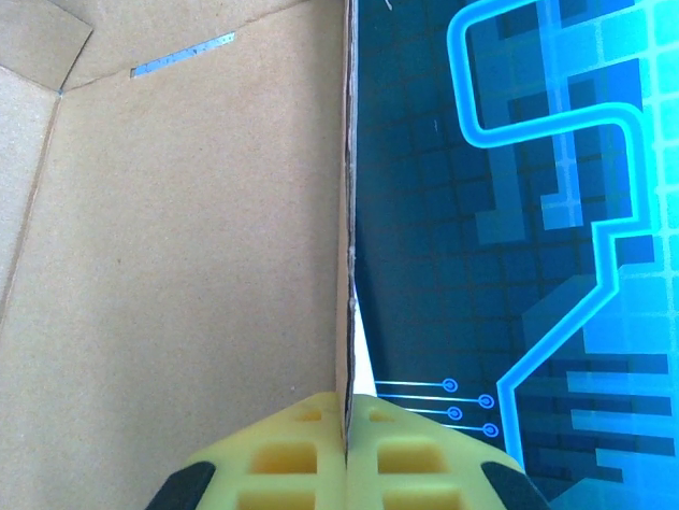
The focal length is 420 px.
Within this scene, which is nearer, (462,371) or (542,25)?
(542,25)

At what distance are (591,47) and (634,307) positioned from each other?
0.771ft

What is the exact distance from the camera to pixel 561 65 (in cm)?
37.0

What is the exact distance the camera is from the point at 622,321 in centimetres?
39.4

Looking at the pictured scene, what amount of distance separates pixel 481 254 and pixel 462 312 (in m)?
0.07

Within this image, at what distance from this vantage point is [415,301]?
48.7cm

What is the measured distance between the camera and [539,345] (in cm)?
43.4

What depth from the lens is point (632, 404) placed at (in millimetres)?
406

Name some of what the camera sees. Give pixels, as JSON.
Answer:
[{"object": "box", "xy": [188, 266]}]

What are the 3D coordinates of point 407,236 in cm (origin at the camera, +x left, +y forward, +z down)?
(-7.6, 47.2, -2.1)

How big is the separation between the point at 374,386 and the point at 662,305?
312mm

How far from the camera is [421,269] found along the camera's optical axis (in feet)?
1.56

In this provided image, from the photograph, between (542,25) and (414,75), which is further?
(414,75)

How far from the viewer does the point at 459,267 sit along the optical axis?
45.4cm

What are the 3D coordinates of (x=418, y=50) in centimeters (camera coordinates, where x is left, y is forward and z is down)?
(-7.9, 42.1, -20.5)

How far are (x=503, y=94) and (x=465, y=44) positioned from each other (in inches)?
2.36

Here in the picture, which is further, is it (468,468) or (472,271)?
(472,271)

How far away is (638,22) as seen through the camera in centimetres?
33.9
